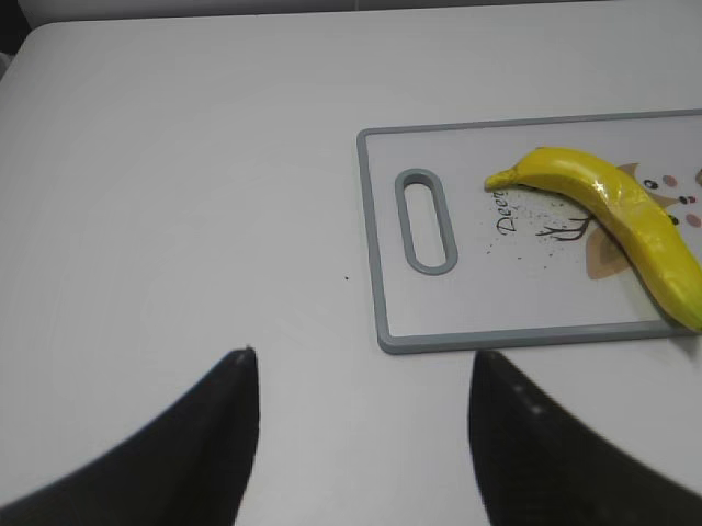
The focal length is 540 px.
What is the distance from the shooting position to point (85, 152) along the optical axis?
0.50 m

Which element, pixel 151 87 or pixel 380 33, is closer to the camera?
pixel 151 87

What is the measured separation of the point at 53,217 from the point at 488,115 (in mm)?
399

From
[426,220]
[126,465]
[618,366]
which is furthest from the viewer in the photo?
[426,220]

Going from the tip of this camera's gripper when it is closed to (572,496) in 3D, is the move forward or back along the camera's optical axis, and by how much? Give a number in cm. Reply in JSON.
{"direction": "back", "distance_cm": 5.2}

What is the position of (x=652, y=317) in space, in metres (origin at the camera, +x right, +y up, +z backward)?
(0.204, -0.048, -0.372)

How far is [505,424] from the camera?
9.5 centimetres

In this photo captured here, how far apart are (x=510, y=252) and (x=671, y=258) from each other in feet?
0.34

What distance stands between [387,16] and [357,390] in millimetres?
461

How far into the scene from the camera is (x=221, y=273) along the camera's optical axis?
412 mm

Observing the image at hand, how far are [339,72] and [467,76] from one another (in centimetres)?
13.3

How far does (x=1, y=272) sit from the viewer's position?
1.373 ft

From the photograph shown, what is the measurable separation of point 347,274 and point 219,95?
26.2cm

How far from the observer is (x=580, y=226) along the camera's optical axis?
1.393 feet

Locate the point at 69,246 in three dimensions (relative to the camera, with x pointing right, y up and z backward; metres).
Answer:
(-0.227, 0.001, -0.433)

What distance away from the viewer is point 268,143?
505mm

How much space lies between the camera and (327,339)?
375 millimetres

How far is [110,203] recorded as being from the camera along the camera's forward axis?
462mm

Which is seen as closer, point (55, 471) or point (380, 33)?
point (55, 471)

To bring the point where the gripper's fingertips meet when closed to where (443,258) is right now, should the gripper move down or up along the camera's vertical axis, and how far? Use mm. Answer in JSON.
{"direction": "up", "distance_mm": 24}

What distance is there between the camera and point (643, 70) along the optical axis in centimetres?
55.2

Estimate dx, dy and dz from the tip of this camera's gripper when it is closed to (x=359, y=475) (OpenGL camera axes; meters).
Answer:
(0.001, -0.102, -0.199)

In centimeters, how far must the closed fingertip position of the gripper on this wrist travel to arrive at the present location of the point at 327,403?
23.7

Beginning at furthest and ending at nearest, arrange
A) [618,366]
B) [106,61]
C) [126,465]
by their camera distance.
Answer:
1. [106,61]
2. [618,366]
3. [126,465]

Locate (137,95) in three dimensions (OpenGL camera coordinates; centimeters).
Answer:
(-22.1, 15.5, -55.4)

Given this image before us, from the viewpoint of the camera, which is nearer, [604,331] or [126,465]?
[126,465]

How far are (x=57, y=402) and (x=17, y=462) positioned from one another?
0.04 meters
